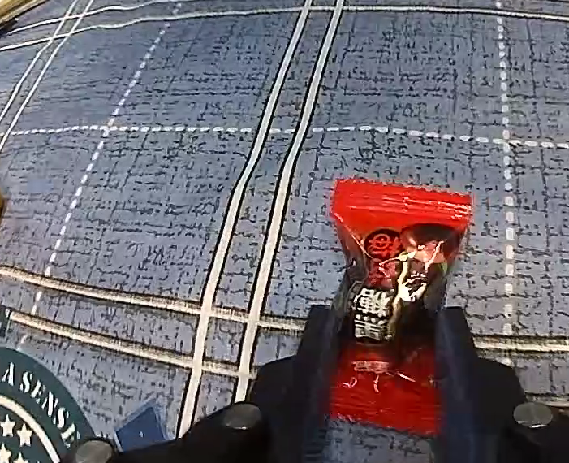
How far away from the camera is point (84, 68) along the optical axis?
0.743 feet

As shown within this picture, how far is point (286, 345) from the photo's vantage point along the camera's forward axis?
13.5 centimetres

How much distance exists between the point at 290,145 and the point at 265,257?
0.042m

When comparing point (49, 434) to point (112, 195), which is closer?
point (49, 434)

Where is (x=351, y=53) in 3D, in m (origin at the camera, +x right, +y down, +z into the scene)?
(0.024, -0.069, 0.184)

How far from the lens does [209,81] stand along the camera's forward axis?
196mm

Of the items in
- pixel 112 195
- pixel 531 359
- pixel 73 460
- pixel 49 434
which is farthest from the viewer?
pixel 112 195

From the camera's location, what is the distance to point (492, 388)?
8.4 cm

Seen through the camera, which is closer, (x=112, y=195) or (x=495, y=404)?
(x=495, y=404)

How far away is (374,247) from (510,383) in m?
0.057

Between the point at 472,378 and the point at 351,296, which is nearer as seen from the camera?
the point at 472,378

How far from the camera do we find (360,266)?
5.18 inches

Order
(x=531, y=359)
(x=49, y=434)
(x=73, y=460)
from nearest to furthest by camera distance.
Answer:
(x=73, y=460) → (x=531, y=359) → (x=49, y=434)

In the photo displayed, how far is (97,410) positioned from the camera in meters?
0.140

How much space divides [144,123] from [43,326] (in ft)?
0.287

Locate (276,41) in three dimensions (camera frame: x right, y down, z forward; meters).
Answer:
(-0.005, -0.079, 0.199)

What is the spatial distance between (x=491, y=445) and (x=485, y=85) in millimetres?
131

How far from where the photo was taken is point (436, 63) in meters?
0.172

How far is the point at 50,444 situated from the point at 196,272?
7.6cm

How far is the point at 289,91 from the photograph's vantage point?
7.16 inches

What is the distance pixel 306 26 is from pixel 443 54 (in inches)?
2.41

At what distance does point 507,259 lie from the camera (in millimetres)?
130

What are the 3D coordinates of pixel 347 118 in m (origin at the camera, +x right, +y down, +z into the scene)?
(0.021, -0.039, 0.168)
